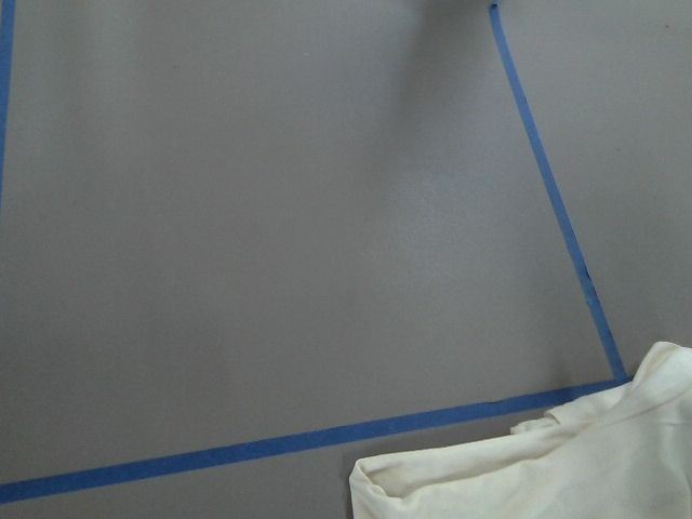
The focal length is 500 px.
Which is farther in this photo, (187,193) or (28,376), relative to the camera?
(187,193)

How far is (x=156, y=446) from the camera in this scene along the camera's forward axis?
0.941 feet

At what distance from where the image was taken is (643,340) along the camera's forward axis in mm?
360

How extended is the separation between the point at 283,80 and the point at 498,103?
7.03 inches

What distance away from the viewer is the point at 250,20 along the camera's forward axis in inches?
16.25

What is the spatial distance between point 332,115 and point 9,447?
30.1cm

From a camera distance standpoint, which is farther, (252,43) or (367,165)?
(252,43)

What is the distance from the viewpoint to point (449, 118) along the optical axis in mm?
406

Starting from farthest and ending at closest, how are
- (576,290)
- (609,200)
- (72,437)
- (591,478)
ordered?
(609,200)
(576,290)
(591,478)
(72,437)

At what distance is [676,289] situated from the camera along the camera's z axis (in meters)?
0.379

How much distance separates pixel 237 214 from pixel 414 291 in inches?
5.24

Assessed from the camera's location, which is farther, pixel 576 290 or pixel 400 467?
pixel 576 290

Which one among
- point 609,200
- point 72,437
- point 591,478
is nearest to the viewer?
point 72,437

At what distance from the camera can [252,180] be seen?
1.178 ft

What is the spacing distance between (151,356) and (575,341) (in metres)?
0.282

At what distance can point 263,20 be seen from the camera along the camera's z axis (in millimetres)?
415

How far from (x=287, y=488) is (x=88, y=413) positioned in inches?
4.79

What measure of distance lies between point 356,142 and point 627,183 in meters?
0.225

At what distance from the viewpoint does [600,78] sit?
1.471 feet

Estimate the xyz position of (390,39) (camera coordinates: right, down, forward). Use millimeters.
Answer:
(38, -190, 428)

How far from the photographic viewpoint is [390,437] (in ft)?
1.013

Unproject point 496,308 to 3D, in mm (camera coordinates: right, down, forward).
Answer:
(105, 32, 351)

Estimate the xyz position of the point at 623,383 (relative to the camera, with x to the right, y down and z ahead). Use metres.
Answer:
(0.190, 0.083, 0.346)
